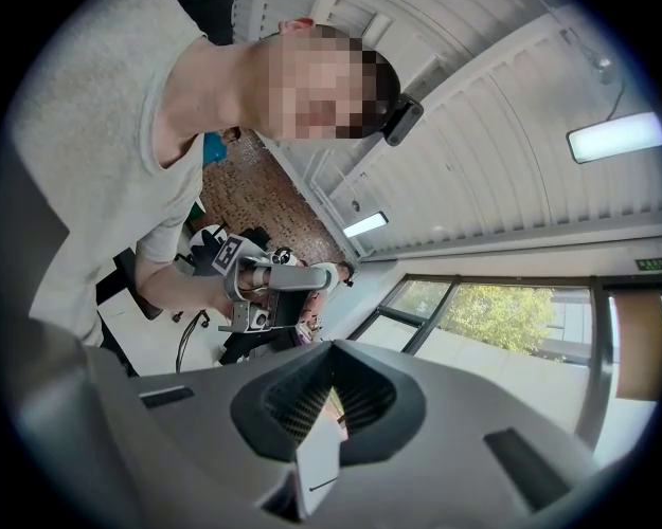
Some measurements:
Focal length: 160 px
lens-to-point 293,284 distance (centimeters): 20
camera range to point 336,193 (centimeters): 292
shallower of point 427,266 and point 273,245: point 427,266
depth of point 302,159 (centimeters): 306
proximity winner point 299,183 vs point 354,174: point 354,174
3D distance between point 302,159 and point 354,174 (centimeters): 157
